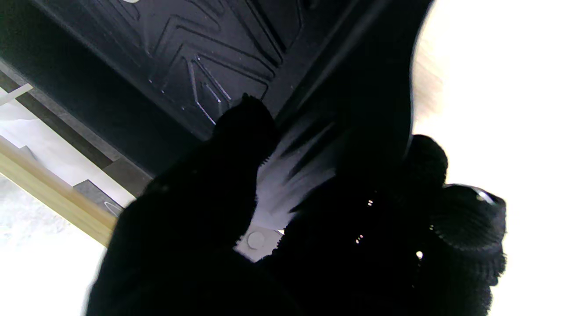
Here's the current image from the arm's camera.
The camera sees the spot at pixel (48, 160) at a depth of 44.1 centimeters.
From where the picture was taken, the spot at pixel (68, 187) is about 24.9 centimeters away.
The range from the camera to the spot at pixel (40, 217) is 40.4 centimeters.
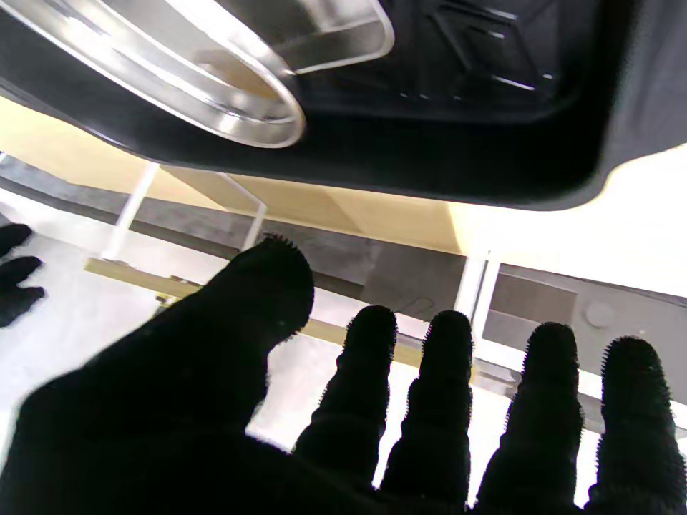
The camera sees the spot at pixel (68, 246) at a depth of 81.1 centimeters.
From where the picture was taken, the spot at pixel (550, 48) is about 17.5 centimeters away.
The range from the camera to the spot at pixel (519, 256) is 42.8 centimeters.
